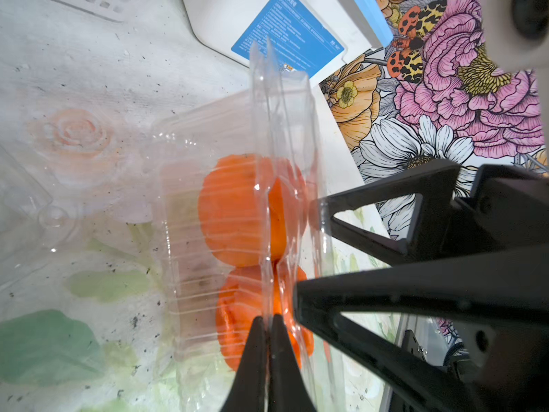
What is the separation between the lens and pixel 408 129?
0.572m

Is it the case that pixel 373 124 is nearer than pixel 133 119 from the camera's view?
No

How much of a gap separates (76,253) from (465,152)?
68.1 centimetres

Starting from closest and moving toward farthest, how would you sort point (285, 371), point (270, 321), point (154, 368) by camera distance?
point (285, 371), point (270, 321), point (154, 368)

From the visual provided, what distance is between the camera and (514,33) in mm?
69

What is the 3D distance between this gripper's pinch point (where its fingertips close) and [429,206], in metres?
0.104

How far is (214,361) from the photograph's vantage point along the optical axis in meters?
0.172

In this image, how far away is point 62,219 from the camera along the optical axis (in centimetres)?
13.8

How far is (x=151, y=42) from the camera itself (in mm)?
234

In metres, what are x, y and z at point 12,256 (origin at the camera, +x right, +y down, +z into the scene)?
(-0.137, 0.025, 0.119)

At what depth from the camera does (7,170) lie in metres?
0.127

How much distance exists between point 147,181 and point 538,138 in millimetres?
680

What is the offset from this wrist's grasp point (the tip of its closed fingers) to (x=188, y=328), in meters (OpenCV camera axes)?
(-0.062, 0.037, 0.076)

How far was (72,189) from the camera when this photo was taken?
0.146 meters

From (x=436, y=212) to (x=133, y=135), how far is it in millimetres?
222

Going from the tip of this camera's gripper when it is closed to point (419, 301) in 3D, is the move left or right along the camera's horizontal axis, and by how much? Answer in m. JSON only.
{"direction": "right", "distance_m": 0.043}

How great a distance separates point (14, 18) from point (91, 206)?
0.444ft

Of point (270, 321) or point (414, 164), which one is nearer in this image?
point (270, 321)

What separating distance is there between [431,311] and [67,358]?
0.558 ft

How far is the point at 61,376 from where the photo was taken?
0.388ft

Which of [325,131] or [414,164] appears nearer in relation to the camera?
[325,131]

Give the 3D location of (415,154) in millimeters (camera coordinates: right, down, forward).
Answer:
(349, -120, 576)

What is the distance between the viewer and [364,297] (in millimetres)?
75

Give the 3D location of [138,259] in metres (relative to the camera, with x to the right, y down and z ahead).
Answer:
(-0.095, 0.035, 0.161)

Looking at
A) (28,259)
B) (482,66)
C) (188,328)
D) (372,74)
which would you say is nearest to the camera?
(28,259)

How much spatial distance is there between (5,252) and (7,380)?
5.7 centimetres

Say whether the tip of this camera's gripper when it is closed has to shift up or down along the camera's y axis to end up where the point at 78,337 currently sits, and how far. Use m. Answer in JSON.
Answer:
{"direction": "down", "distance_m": 0.020}
